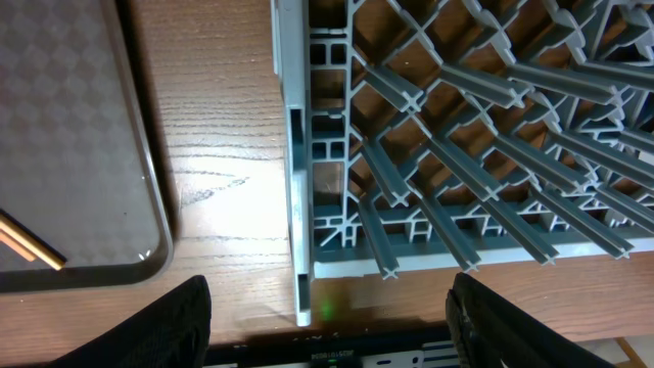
Question: Want the wooden chopstick at (14, 231) farther from the image centre? Push it from which side, right or left? Return JSON.
Answer: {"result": "right"}

Question: Nudging the wooden chopstick at (14, 231) sideways with fingers on its left side in the camera's view: toward the gripper or away from the gripper? Return JSON.
Answer: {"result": "toward the gripper"}

Question: For someone behind the camera facing the same way, is the grey rack at (575, 216) on their right-hand side? Return JSON.
Answer: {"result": "yes"}

